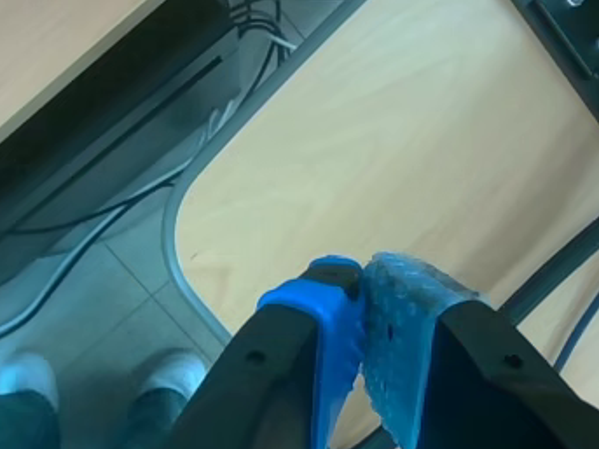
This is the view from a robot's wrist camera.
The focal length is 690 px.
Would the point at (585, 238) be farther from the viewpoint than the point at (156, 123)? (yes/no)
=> no
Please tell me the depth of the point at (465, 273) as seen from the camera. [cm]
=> 39
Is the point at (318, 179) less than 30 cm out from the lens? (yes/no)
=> no
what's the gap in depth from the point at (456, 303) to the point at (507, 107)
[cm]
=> 28
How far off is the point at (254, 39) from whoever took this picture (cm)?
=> 95
